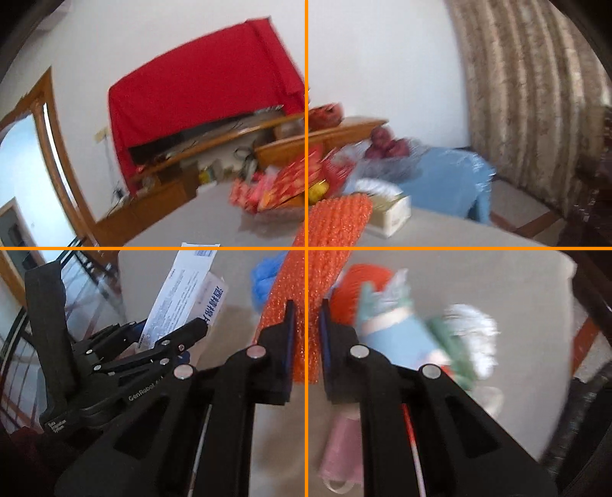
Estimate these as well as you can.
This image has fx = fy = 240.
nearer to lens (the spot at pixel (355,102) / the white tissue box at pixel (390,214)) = the white tissue box at pixel (390,214)
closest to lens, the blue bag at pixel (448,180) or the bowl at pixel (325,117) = the blue bag
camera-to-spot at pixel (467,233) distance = 37.7 centimetres
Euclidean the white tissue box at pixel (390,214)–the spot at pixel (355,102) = 157.6 centimetres
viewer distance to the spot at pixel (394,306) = 24.4 centimetres
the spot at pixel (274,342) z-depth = 9.0 centimetres
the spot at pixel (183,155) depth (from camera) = 109.1 centimetres
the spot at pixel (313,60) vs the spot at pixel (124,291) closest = the spot at pixel (124,291)
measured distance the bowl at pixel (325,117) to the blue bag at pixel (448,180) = 92.2 centimetres
